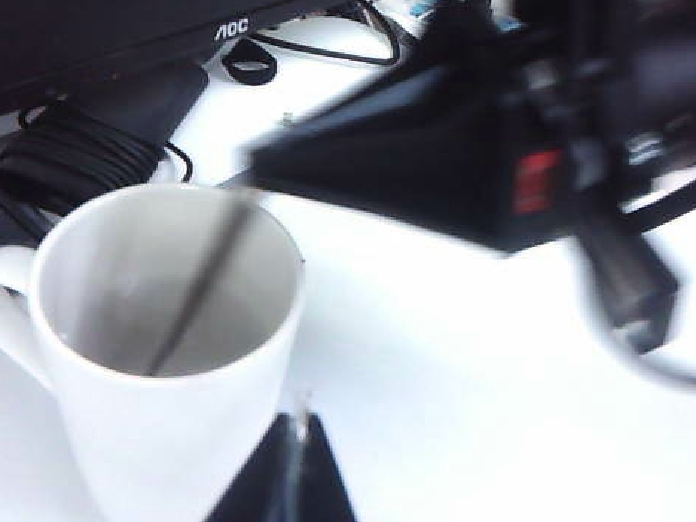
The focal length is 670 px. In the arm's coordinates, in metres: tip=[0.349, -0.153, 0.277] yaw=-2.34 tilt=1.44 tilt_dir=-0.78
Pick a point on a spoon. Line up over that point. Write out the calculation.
Spoon: pixel (198, 290)
Spot straight below the gripper: below the image
Offset right in the image ≈ -0.041 m
Offset up in the image ≈ 0.124 m
Image right, in the arm's axes = (cos(yaw), sin(yaw)) = (cos(-2.34), sin(-2.34)) = (-0.696, -0.718)
Image up, in the arm's axes = (-sin(yaw), cos(yaw)) = (0.718, -0.696)
Move = offset right * image right + offset up * image up = -0.041 * (-0.696, -0.718) + 0.124 * (0.718, -0.696) = (0.118, -0.057) m
Goal = tip + move = (0.349, -0.153) + (0.118, -0.057) = (0.467, -0.210) m
Distance to move = sqrt(0.118^2 + (-0.057)^2) = 0.131 m
Lined up already (within 0.02 m)? 0.131 >= 0.02, so no
